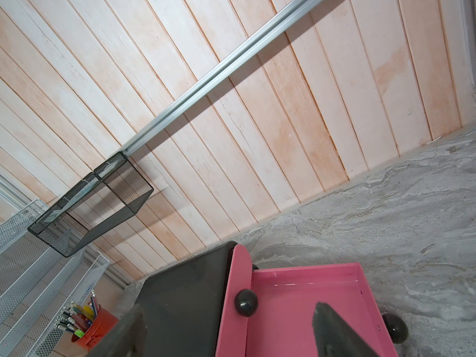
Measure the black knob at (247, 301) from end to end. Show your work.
Real size ~ 3.1 cm
Edges: (237, 312), (255, 294)
Apparent size = sqrt((255 - 237)**2 + (312 - 294)**2) = 25 px
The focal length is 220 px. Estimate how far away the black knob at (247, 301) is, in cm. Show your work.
Depth = focal length * real size / apparent size = 220 * 3.1 / 25 = 27.3 cm
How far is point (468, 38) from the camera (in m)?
0.403
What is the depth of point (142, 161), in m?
0.655
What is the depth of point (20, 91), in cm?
58.3
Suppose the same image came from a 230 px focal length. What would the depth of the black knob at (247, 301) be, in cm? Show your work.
Depth = focal length * real size / apparent size = 230 * 3.1 / 25 = 28.5 cm
